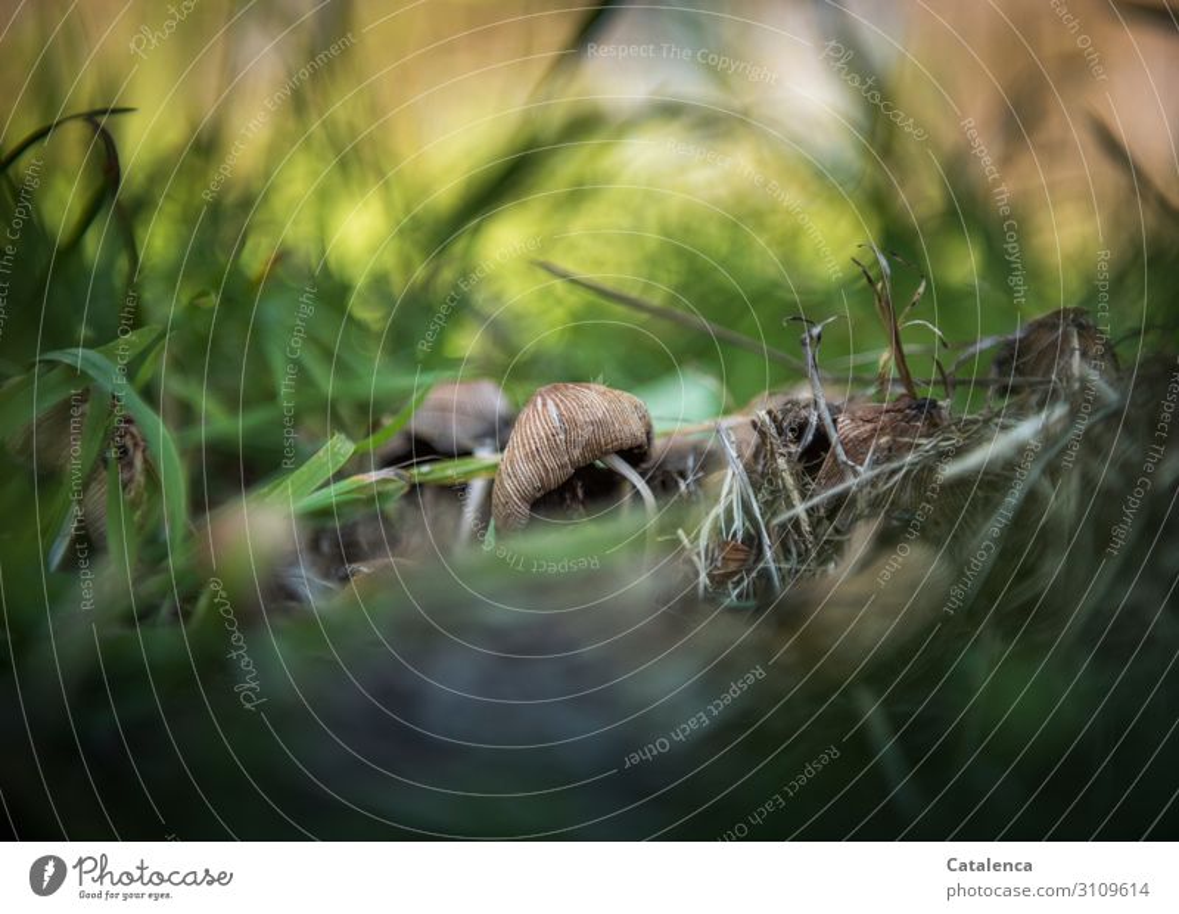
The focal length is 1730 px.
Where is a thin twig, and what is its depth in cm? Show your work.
Location: (672, 314)
Edges: (534, 261), (802, 364)
Size in pixels = sqrt((802 - 534)^2 + (364 - 261)^2) = 287 px
Physical size ≈ 4.6 cm
Depth = focal length * physical size / size in pixels = 1730 * 4.6 / 287 = 27.7 cm
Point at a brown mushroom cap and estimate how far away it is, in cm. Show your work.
Location: (565, 442)
Edges: (491, 500), (631, 395)
Size in pixels = sqrt((631 - 491)^2 + (500 - 395)^2) = 175 px
Physical size ≈ 2.7 cm
Depth = focal length * physical size / size in pixels = 1730 * 2.7 / 175 = 26.7 cm
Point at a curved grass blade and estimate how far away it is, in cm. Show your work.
Location: (148, 429)
Edges: (87, 350), (187, 531)
Size in pixels = sqrt((187 - 87)^2 + (531 - 350)^2) = 207 px
Physical size ≈ 3.1 cm
Depth = focal length * physical size / size in pixels = 1730 * 3.1 / 207 = 25.9 cm
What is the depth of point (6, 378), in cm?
26.4
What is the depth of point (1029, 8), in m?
0.278
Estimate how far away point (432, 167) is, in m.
0.273
